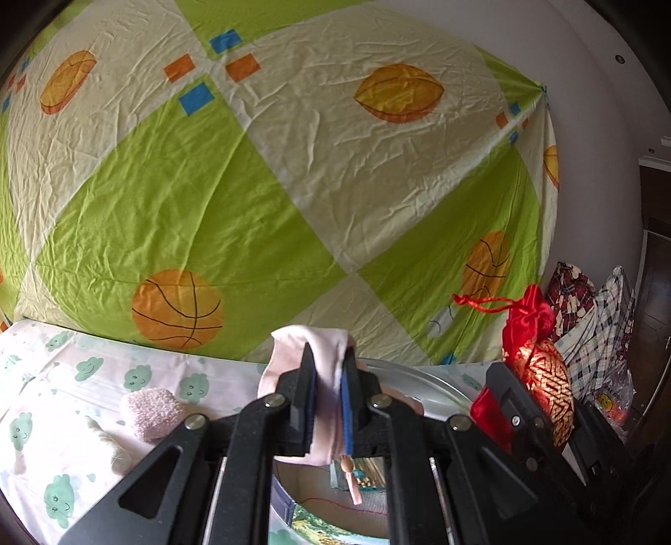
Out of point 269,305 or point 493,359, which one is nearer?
point 269,305

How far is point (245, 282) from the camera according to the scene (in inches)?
13.14

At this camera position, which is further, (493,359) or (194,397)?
(493,359)

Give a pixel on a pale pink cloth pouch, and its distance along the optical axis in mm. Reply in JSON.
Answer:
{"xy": [331, 348], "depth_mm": 112}

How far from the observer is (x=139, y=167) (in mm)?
236

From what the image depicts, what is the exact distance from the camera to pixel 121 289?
0.282m

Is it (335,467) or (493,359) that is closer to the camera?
(335,467)

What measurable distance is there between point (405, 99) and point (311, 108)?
0.482 feet

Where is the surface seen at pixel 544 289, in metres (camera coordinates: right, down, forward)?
(0.650, 0.008, 0.566)

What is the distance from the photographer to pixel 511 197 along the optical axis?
41.4cm

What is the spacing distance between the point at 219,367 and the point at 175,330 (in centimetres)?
9.0

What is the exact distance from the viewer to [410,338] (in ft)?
1.528

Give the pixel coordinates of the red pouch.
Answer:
(541, 373)

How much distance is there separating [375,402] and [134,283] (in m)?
0.355

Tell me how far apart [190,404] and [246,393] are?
8.4 centimetres

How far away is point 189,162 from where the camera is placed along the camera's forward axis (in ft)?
0.840

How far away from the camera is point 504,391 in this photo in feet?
0.346

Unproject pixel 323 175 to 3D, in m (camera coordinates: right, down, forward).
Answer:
(-0.005, -0.143, 0.308)

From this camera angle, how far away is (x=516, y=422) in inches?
3.44
